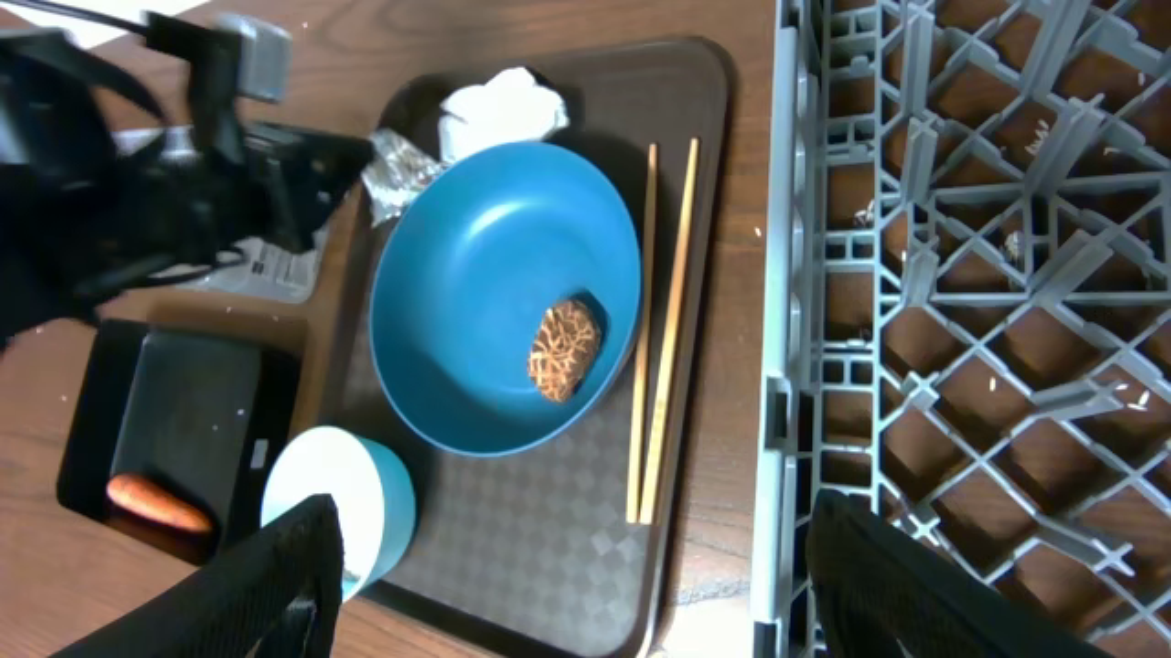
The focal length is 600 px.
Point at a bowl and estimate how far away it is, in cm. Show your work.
Location: (515, 240)
Edges: (504, 145), (504, 454)
Apparent size = 454 - 145 = 309 px
Real size ≈ 20.1 cm
Depth = focal length × real size / apparent size = 600 × 20.1 / 309 = 39.0 cm
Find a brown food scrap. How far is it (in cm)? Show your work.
Location: (562, 353)
Edges: (545, 398), (582, 304)
Apparent size = √((582 - 545)² + (398 - 304)²) = 101 px
Real size ≈ 6.3 cm
Depth = focal length × real size / apparent size = 600 × 6.3 / 101 = 37.4 cm
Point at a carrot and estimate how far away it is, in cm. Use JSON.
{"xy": [136, 494], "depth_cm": 54.7}
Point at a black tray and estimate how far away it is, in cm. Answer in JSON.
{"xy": [526, 573], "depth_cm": 38.1}
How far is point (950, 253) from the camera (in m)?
0.302
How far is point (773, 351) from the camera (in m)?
0.244
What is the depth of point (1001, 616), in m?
0.059
